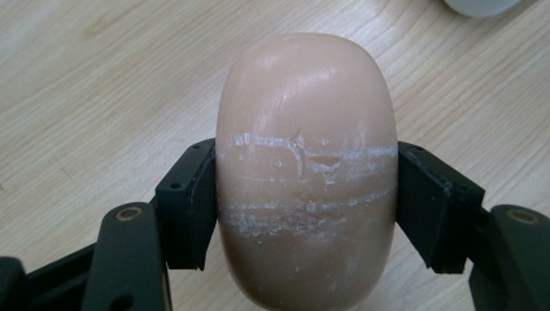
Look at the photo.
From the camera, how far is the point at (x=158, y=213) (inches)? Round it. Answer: Approximately 3 in.
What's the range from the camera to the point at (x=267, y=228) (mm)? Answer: Approximately 77 mm.
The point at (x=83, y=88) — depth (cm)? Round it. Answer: Approximately 16 cm.
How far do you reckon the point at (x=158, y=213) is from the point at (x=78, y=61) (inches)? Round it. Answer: Approximately 6 in.
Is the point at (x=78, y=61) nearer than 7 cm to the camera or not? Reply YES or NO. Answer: NO.
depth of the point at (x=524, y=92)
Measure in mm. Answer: Approximately 155 mm.
